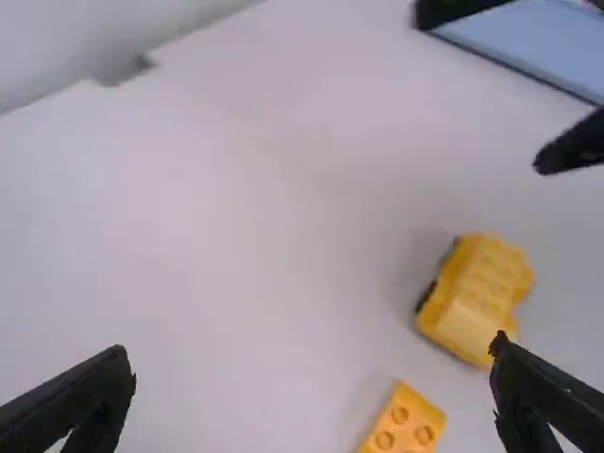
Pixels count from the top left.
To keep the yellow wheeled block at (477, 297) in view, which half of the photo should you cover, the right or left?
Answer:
Left
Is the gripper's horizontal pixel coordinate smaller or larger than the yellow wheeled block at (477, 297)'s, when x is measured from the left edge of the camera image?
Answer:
Smaller
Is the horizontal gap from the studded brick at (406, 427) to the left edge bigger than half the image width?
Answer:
Yes
